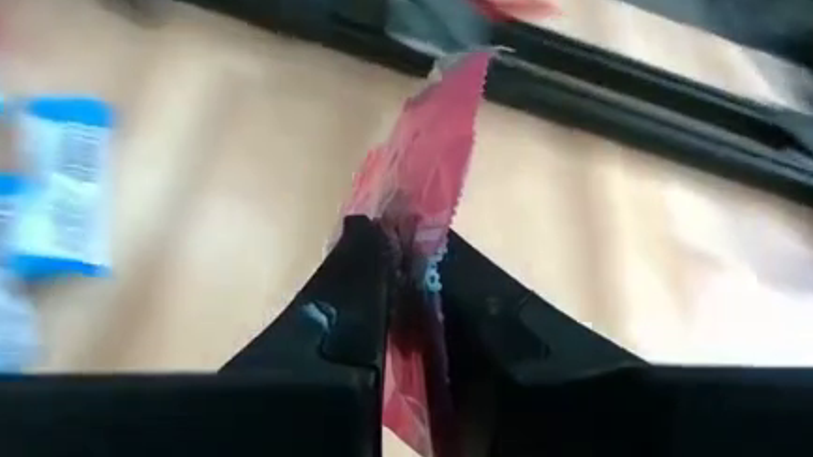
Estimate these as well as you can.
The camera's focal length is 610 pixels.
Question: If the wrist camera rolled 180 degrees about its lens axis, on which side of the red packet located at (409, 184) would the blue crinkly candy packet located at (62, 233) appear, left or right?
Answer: right

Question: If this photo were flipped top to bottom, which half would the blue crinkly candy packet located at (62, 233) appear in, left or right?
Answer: left

